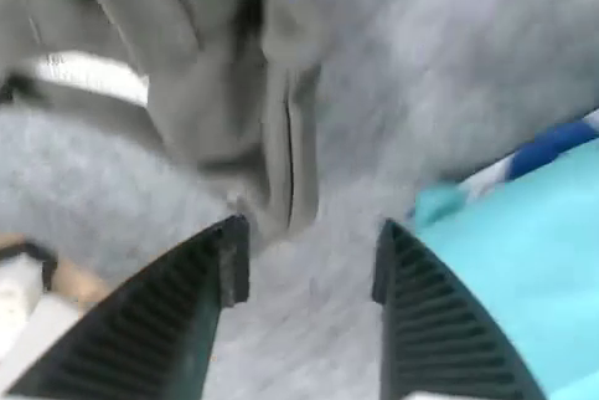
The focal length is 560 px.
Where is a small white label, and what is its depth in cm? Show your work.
Pixel: (109, 77)
Edges: (39, 60), (148, 87)
Apparent size = sqrt((148 - 39)^2 + (87 - 60)^2) = 112 px
Actual size: about 3.9 cm
Distance from the camera = focal length * actual size / apparent size = 560 * 3.9 / 112 = 19.5 cm
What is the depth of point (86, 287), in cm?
25.5
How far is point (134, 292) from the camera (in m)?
0.102
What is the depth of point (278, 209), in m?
0.208
